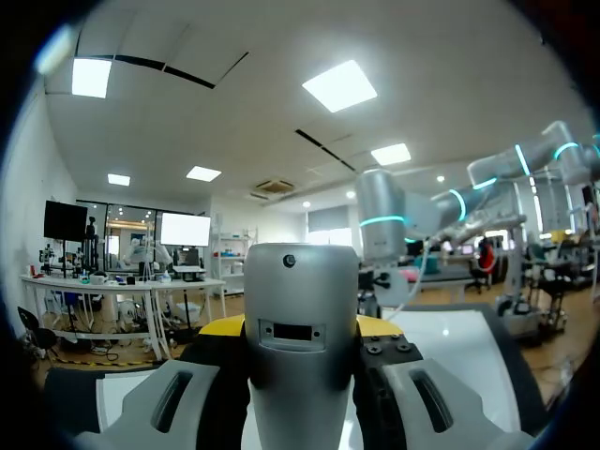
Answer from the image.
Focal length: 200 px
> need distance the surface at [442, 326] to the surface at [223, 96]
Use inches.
I get 96.3 in.
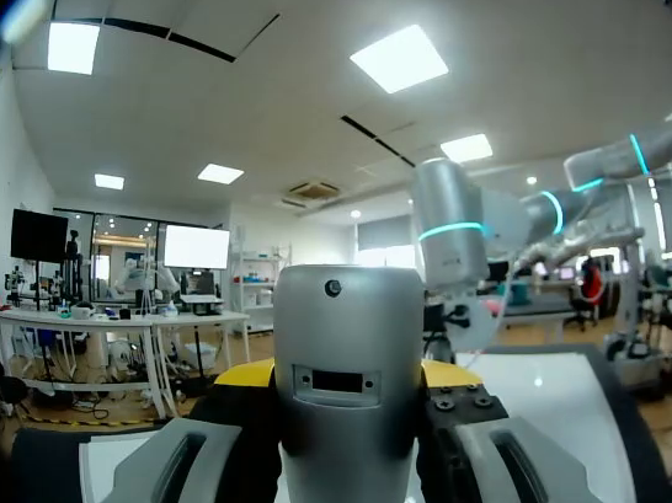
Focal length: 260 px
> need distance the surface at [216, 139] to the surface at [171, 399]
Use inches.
I get 105.6 in.
